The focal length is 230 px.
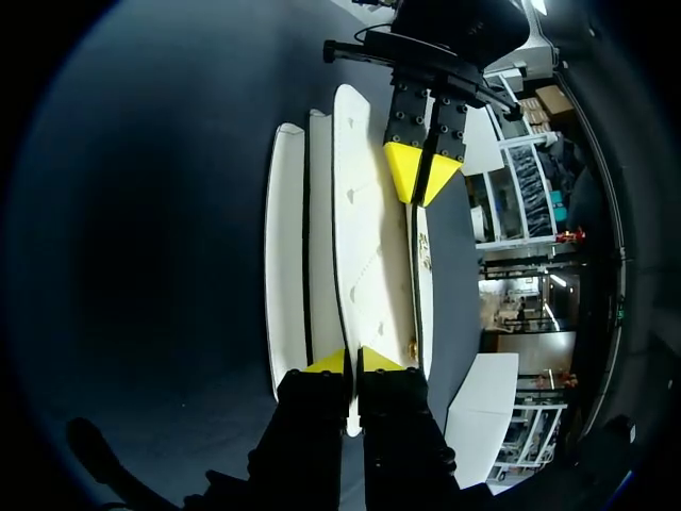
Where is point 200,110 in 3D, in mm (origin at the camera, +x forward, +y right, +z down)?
(94, -98, -99)

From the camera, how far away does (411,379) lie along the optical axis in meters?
0.078

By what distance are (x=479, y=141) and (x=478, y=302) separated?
466mm

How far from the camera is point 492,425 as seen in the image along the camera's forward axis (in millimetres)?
309

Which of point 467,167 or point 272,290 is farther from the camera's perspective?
point 467,167

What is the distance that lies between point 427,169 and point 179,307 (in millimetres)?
165

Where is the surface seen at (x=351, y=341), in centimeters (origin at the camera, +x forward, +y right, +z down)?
(10.0, 0.0, 3.5)

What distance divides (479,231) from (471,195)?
0.642m

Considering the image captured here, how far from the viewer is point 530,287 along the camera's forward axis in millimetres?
2877

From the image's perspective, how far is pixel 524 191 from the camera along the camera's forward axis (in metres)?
1.857

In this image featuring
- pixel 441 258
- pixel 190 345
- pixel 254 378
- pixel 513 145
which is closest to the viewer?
pixel 190 345

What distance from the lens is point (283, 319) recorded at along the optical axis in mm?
131

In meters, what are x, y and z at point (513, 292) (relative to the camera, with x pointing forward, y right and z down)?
(3.075, 2.702, 0.463)

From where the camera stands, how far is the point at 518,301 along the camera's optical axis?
3.004 metres

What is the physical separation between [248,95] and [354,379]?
0.198m

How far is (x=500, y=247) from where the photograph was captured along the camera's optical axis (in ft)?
6.701

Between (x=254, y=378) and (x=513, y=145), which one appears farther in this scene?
(x=513, y=145)

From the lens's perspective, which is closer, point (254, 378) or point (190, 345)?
point (190, 345)

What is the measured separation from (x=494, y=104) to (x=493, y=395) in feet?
1.726

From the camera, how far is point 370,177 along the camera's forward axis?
12.3 centimetres

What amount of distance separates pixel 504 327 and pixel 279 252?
4.124 metres

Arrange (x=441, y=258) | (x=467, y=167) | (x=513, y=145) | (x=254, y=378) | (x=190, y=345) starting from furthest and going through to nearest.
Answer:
(x=513, y=145) > (x=467, y=167) > (x=441, y=258) > (x=254, y=378) > (x=190, y=345)

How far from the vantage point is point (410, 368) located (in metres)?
0.084
